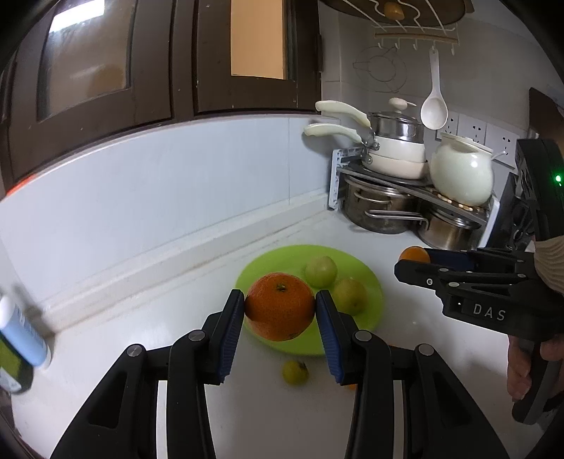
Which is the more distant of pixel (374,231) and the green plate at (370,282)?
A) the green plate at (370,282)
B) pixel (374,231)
B

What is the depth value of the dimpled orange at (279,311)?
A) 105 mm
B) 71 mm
A

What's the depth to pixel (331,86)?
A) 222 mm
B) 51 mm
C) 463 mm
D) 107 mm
C

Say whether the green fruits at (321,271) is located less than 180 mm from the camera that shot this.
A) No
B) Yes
A

